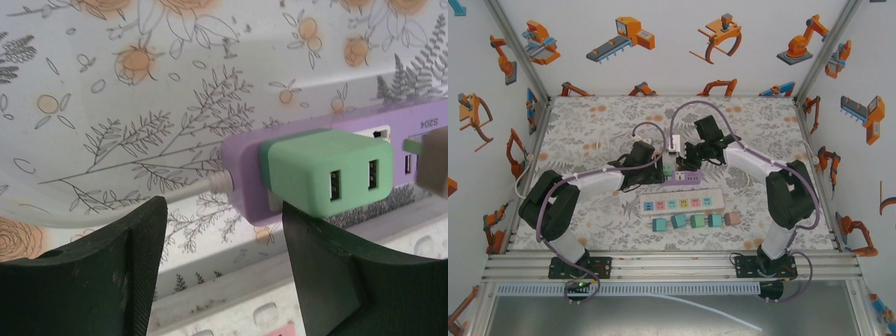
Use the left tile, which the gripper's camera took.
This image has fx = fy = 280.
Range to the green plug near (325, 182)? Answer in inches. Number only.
4.0
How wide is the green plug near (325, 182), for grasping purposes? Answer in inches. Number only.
2.1
